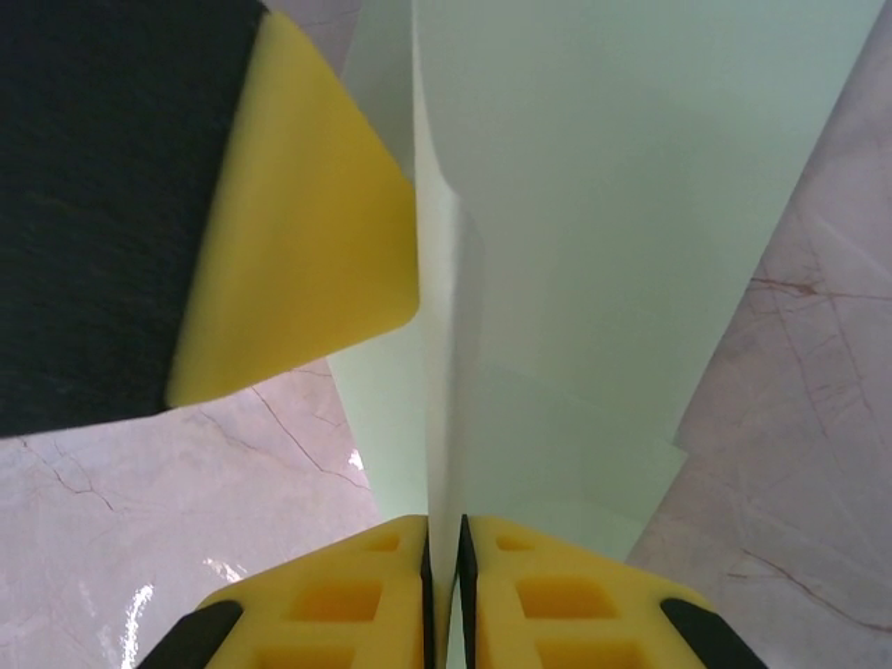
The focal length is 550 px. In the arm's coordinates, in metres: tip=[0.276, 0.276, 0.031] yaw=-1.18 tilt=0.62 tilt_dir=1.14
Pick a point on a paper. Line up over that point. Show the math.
Paper: at (598, 209)
Spot straight below the gripper: (489, 509)
Error right in the picture ~ 0.023 m
Error up in the picture ~ 0.058 m
Picture right, in the arm's axes = (cos(yaw), sin(yaw)) = (cos(-1.18), sin(-1.18)) = (0.381, -0.925)
Picture up, in the arm's axes = (-sin(yaw), cos(yaw)) = (0.925, 0.381)
Move = error right * picture right + error up * picture up = 0.023 * (0.381, -0.925) + 0.058 * (0.925, 0.381) = (0.062, 0.001) m
Target = tip + move = (0.276, 0.276) + (0.062, 0.001) = (0.338, 0.277) m
Length of the move = sqrt(0.062**2 + 0.001**2) = 0.062 m
Lined up to begin with (within 0.02 m)? 0.062 >= 0.02, so no
